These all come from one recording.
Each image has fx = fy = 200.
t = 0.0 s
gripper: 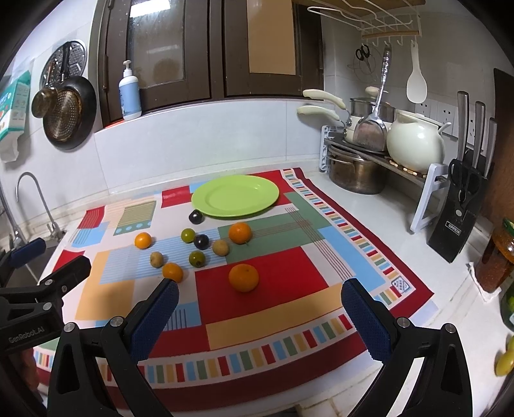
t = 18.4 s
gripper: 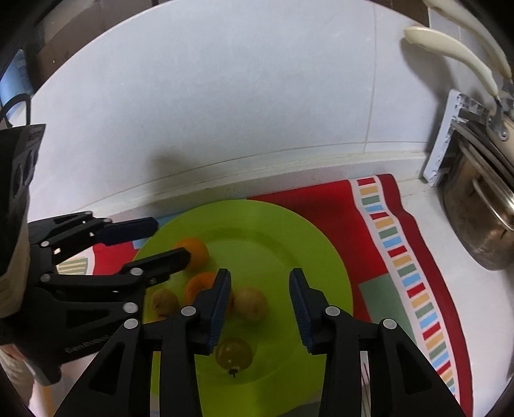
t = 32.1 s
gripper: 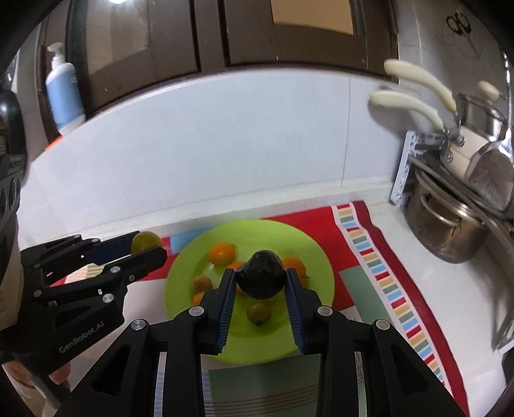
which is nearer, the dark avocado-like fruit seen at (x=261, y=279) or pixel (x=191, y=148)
dark avocado-like fruit seen at (x=261, y=279)
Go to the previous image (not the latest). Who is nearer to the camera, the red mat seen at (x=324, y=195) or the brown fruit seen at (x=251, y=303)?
brown fruit
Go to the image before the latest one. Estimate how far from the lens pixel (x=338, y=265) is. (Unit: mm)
156
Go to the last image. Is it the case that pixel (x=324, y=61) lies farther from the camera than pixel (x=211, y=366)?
yes
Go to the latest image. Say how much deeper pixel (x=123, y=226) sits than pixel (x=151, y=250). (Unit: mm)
168
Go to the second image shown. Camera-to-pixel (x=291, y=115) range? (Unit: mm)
174
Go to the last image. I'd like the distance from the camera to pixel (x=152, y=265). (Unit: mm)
126
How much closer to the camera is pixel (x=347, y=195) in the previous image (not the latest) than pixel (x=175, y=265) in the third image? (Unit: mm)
44
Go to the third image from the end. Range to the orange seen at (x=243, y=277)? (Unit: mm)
251
